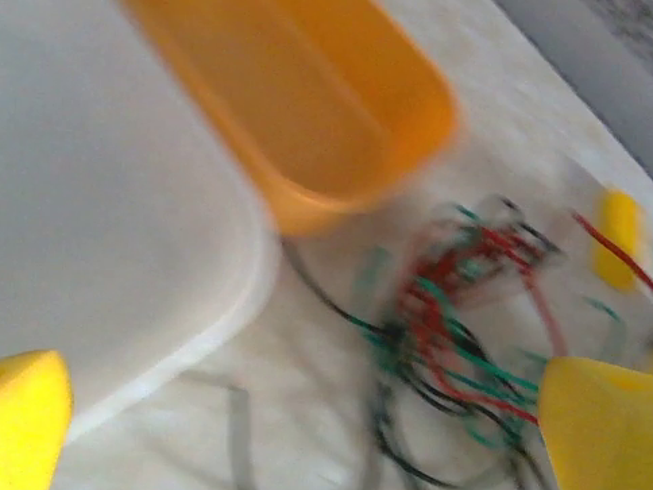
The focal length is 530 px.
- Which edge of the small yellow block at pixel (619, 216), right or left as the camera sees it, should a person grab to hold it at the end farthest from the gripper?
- Right
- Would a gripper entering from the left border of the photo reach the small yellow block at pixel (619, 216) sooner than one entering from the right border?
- No
